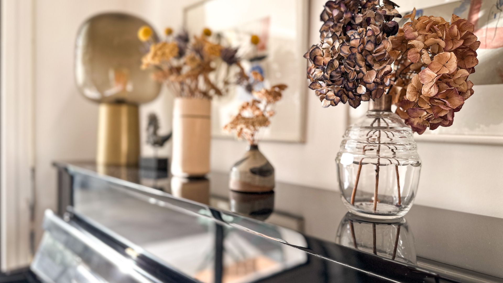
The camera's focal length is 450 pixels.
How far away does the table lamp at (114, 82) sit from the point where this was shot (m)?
1.284 m
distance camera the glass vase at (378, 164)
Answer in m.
0.671 m
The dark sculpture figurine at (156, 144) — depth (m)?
1.198 m
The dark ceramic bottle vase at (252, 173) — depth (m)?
0.855 m
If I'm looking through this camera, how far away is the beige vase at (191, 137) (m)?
1.044 m
